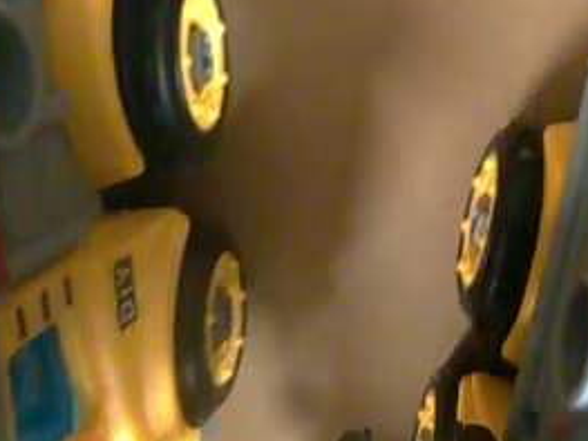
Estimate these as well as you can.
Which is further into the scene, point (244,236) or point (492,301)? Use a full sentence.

Of point (244,236) and point (492,301), the camera is farther from point (244,236).

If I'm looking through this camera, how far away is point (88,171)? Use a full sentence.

The distance from the camera to point (88,171) comes out to 10.2 cm.

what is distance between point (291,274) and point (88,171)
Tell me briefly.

Going straight from point (291,274) to point (88,171) covers 5.0 cm.

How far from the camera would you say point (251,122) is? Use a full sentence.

From the viewpoint of this photo, point (251,122) is 13.3 cm away.

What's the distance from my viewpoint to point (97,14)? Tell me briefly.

The z-distance from the camera to point (97,14) is 9.5 cm.

